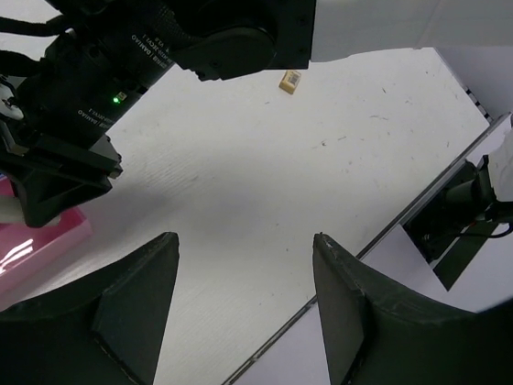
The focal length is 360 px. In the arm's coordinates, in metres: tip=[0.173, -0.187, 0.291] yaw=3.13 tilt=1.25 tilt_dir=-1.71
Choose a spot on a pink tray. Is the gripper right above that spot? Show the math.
Pink tray: pixel (8, 252)
Where the gripper would land: (161, 293)
Offset right in the image ≈ -0.154 m
Offset up in the image ≈ 0.033 m
Image right, in the arm's axes = (cos(yaw), sin(yaw)) = (cos(3.13), sin(3.13)) = (-1.000, 0.012)
Image up, in the arm's axes = (-sin(yaw), cos(yaw)) = (-0.012, -1.000)
Move = offset right * image right + offset up * image up = -0.154 * (-1.000, 0.012) + 0.033 * (-0.012, -1.000) = (0.154, -0.035) m
New position = tip + move = (0.173, -0.187) + (0.154, -0.035) = (0.327, -0.222) m
Distance to move = sqrt(0.154^2 + (-0.035)^2) = 0.158 m
Lined up (within 0.02 m)? 0.158 >= 0.02, so no
